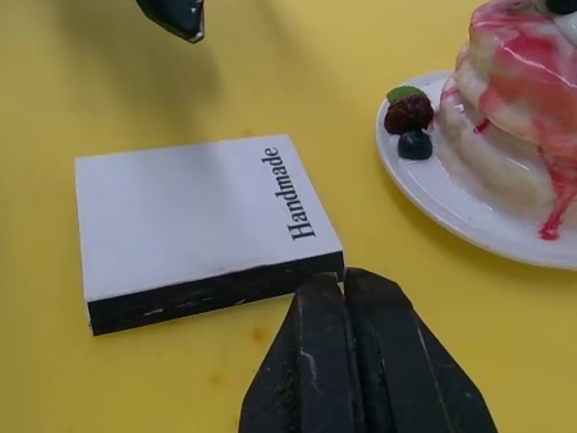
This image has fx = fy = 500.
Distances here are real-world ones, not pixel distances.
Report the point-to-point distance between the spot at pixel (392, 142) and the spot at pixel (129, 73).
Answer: 13 cm
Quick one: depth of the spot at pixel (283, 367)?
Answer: 7 cm
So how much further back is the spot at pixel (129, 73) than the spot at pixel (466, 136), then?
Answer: 5 cm
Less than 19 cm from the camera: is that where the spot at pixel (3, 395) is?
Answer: yes
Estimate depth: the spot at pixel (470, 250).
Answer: 20 cm
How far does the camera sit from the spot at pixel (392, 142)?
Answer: 21 cm
